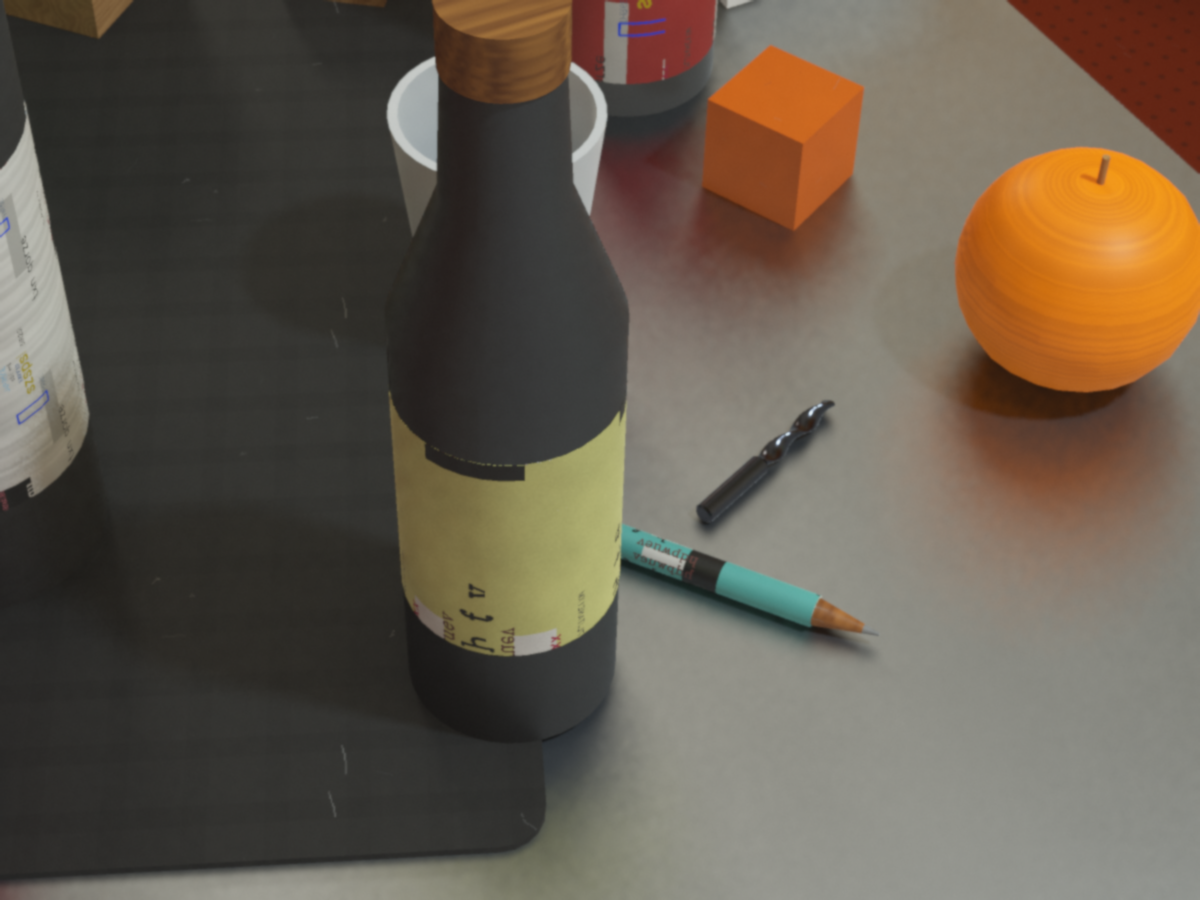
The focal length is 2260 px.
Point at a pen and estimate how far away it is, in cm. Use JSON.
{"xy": [735, 582], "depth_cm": 66.7}
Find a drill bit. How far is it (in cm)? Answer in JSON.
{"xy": [759, 464], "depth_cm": 70.2}
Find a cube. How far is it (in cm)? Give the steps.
Pixel: (781, 136)
Endpoints: (748, 207), (813, 64)
Size in the image = √((813 − 748)² + (207 − 64)²) = 157 px
Physical size ≈ 5.4 cm
Depth = focal length × physical size / size in the image = 2260 × 5.4 / 157 = 77.7 cm
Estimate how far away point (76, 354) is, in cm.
64.4
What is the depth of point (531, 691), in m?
0.617
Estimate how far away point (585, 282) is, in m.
0.529
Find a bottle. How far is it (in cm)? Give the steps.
Pixel: (508, 393)
Endpoints: (388, 371), (626, 371)
Size in the image = 626 − 388 = 238 px
Physical size ≈ 5.8 cm
Depth = focal length × physical size / size in the image = 2260 × 5.8 / 238 = 55.1 cm
